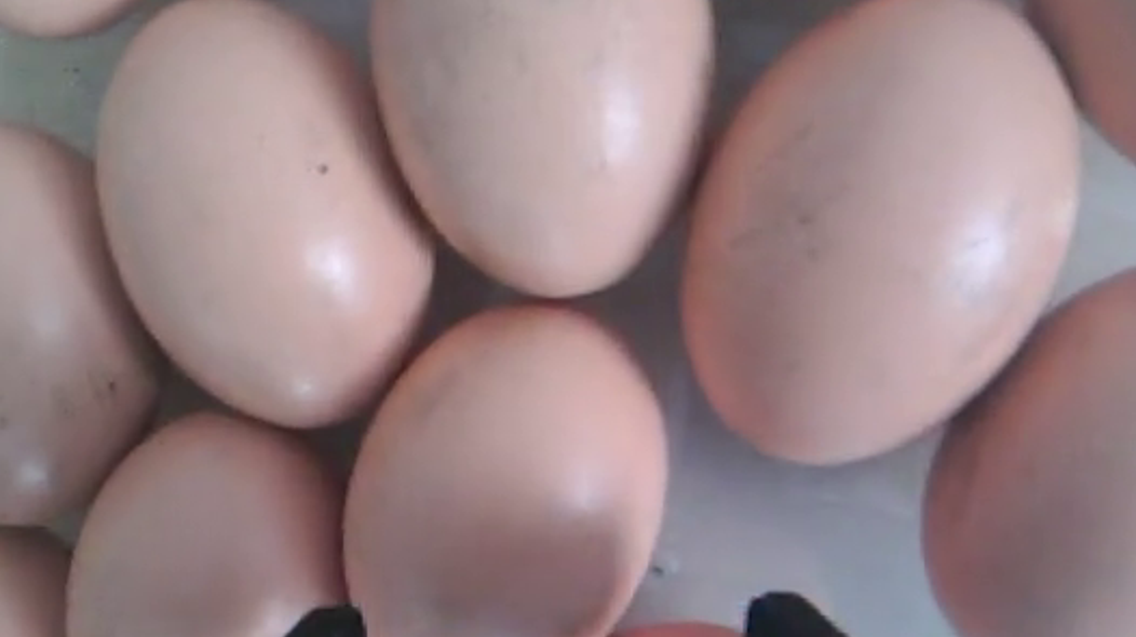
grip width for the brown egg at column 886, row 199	4.0 centimetres.
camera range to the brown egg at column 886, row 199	11.2 centimetres.
